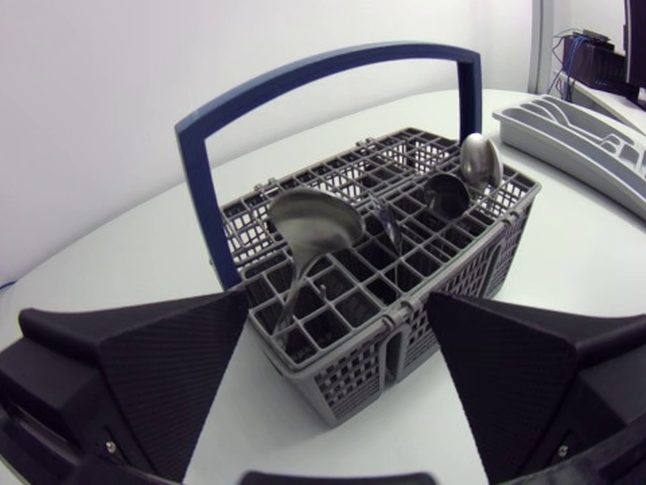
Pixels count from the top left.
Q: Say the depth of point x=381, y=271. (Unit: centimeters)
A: Approximately 14.8 centimeters.
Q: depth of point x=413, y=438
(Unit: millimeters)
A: Approximately 182 millimeters.
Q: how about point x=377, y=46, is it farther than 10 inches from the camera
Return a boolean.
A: false
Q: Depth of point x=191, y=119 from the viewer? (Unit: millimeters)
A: Roughly 105 millimeters from the viewpoint.
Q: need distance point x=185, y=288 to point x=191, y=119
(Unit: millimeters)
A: Just about 268 millimeters.
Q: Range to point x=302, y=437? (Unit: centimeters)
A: About 19.7 centimeters from the camera.
